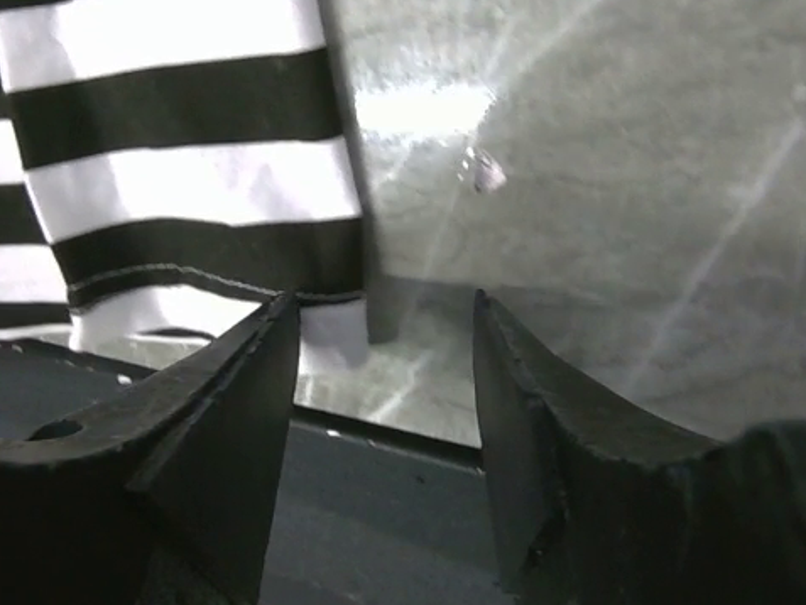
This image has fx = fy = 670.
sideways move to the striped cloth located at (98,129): left: 8 centimeters
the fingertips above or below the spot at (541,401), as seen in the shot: above
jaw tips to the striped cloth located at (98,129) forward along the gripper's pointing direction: 5 centimeters
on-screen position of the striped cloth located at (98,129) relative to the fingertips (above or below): above
